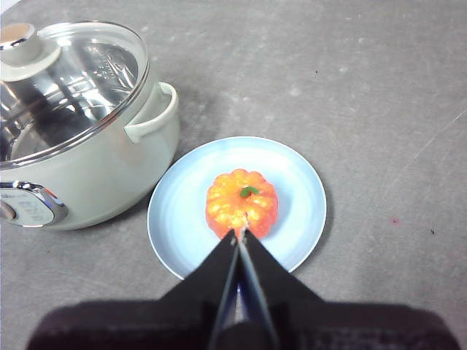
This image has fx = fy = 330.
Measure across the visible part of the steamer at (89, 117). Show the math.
Physical span ≈ 25.1 cm
Endpoints: (89, 21), (89, 226)
Span in pixels = 226 - 21 = 205 px
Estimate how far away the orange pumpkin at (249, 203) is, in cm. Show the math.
Physical span ≈ 7.4 cm
Endpoints: (206, 203), (278, 203)
Span in pixels = 278 - 206 = 72 px
Distance from the camera = focal length · physical span / span in pixels = 330 · 7.4 / 72 = 33.9 cm
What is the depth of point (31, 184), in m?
0.30
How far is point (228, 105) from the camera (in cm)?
50.1
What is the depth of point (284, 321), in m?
0.06
